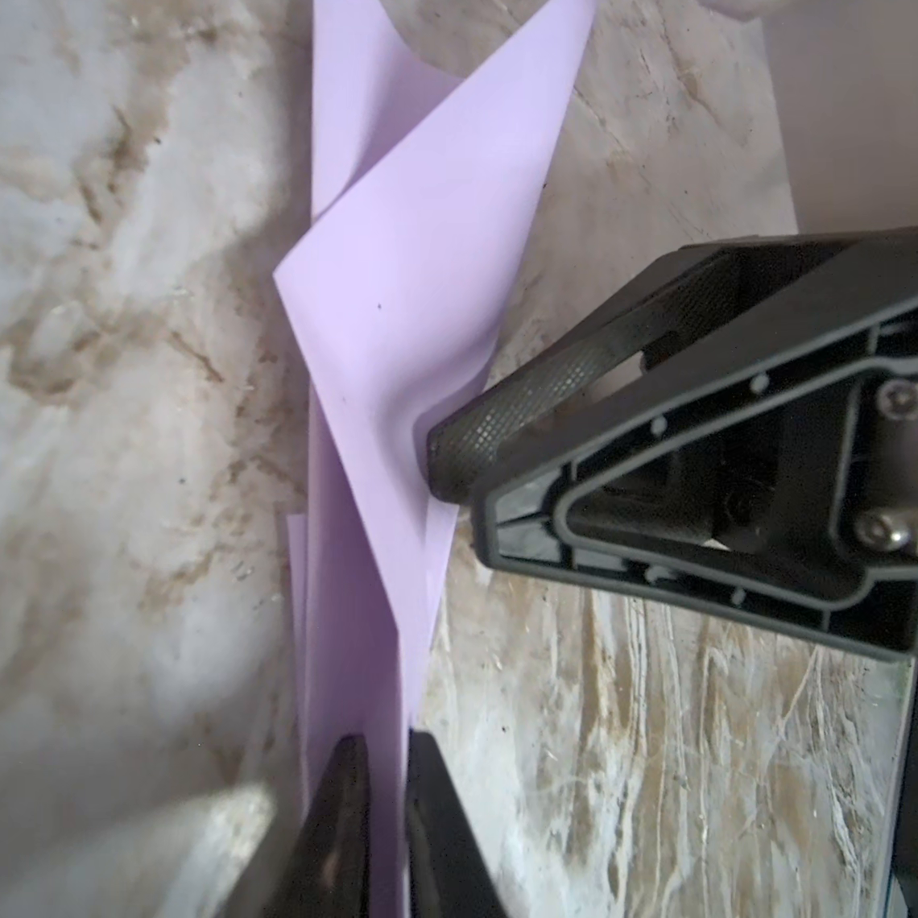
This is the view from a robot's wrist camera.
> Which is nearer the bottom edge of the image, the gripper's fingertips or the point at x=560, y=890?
The point at x=560, y=890 is nearer the bottom of the image than the gripper's fingertips.
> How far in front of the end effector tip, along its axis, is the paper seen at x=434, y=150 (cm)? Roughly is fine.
The fingertips would draw even with the paper seen at x=434, y=150 after a forward move of 7 cm.
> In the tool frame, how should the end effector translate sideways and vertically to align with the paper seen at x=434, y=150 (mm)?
The alignment correction needed for the paper seen at x=434, y=150 in gripper coordinates is 13 mm right and 91 mm up.
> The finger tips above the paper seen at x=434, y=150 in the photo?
No.
